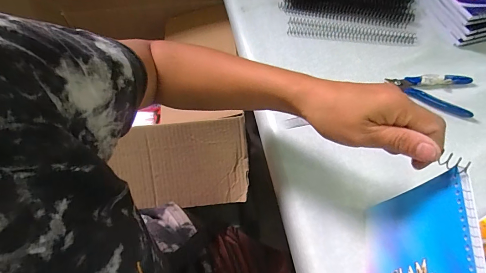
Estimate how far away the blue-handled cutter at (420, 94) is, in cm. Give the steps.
Edges: (385, 80), (473, 80)
Physical span across the line of sight ≈ 12.9 cm
Span in the image = 473 − 385 = 88 px
Focal length ≈ 300 px
Distance = focal length × physical span ÷ span in the image = 300 × 12.9 ÷ 88 = 44.0 cm
